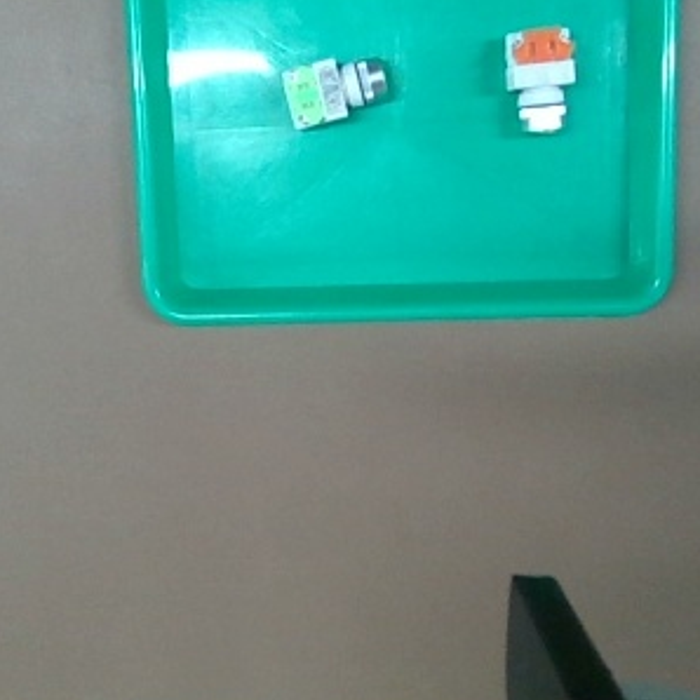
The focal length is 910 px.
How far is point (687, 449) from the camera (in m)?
0.611
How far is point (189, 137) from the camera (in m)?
0.599
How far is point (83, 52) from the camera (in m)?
0.595
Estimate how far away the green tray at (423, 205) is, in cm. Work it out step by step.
Actual size ≈ 33.5 cm
Edges: (136, 129), (673, 103)
Size in pixels = √((673 - 136)² + (129 - 103)²) = 538 px
Distance from the camera = focal length × actual size / size in pixels = 910 × 33.5 / 538 = 56.7 cm
